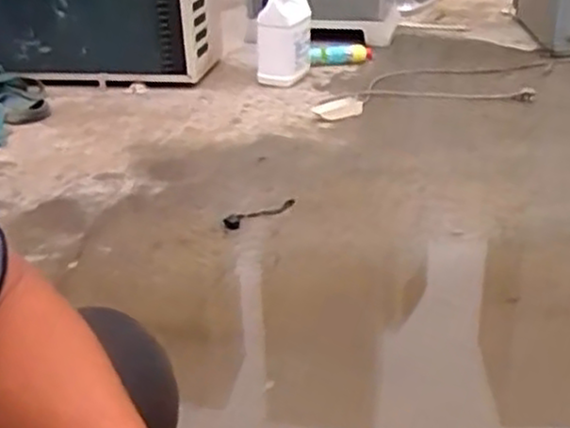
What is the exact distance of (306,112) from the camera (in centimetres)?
201.5

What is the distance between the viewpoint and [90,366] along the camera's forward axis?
0.415 meters

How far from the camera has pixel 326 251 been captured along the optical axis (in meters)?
1.331

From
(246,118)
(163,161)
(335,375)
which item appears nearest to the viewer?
(335,375)

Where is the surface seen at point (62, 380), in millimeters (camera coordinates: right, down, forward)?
(-122, 91, 403)

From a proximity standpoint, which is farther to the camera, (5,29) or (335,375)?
(5,29)

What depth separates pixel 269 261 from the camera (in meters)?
1.317

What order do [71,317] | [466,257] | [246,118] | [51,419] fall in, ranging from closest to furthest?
[51,419] → [71,317] → [466,257] → [246,118]

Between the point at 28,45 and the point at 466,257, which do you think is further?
the point at 28,45

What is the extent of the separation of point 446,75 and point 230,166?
895 millimetres

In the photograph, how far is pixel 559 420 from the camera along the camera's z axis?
0.949m

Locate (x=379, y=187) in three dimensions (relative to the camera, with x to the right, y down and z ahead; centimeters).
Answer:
(19.9, -5.7, 157.5)

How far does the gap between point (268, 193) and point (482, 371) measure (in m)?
0.672

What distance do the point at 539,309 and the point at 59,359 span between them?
897 millimetres

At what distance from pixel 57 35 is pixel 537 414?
189.1 cm

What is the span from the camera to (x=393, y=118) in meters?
1.955

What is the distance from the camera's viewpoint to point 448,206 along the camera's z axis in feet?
4.863

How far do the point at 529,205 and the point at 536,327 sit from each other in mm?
396

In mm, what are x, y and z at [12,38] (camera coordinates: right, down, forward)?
(-867, -560, 2330)

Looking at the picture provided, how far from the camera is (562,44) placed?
7.776 ft

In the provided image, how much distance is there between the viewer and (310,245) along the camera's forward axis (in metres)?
1.356

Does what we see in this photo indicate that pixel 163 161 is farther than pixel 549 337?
Yes

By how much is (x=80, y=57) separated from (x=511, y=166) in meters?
1.376
